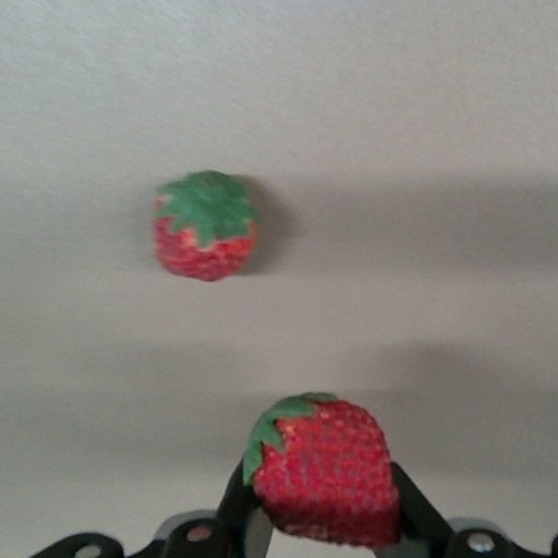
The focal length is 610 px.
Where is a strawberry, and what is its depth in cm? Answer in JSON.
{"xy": [319, 475], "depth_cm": 13.3}
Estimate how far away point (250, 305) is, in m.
0.21
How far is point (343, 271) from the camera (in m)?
0.21
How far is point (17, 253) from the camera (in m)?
0.20
